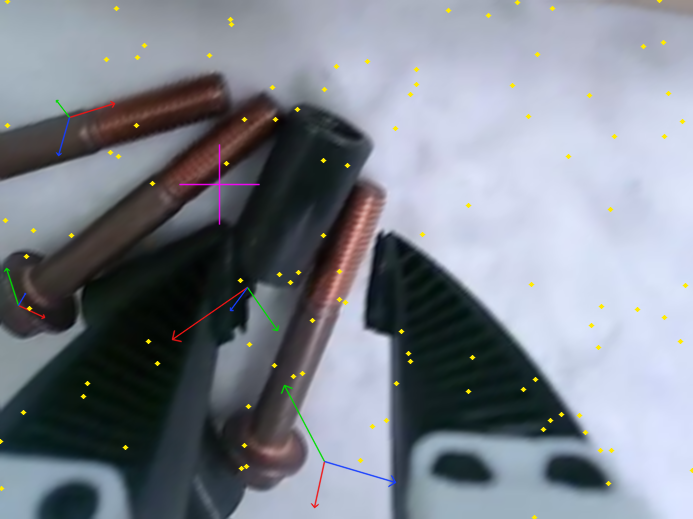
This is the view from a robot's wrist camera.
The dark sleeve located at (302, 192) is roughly 2 cm across.
